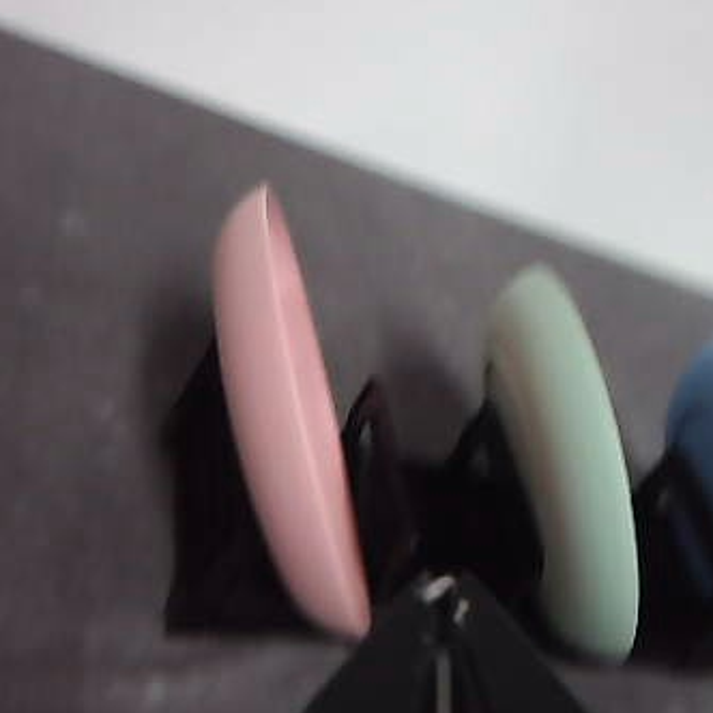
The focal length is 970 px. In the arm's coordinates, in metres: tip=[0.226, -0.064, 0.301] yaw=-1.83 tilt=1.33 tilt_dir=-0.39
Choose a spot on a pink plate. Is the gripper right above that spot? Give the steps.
Pink plate: pixel (278, 385)
Where the gripper would land: below the picture
Gap right in the picture ≈ -0.004 m
Gap up in the picture ≈ 0.185 m
Picture right, in the arm's axes = (cos(yaw), sin(yaw)) = (cos(-1.83), sin(-1.83)) = (-0.256, -0.967)
Picture up, in the arm's axes = (-sin(yaw), cos(yaw)) = (0.967, -0.256)
Move = gap right × picture right + gap up × picture up = -0.004 × (-0.256, -0.967) + 0.185 × (0.967, -0.256) = (0.180, -0.043) m
Goal = tip + move = (0.226, -0.064) + (0.180, -0.043) = (0.406, -0.107) m
Length of the move = √(0.180² + (-0.043)²) = 0.185 m
Lined up (within 0.02 m)? 0.185 ≥ 0.02, so no
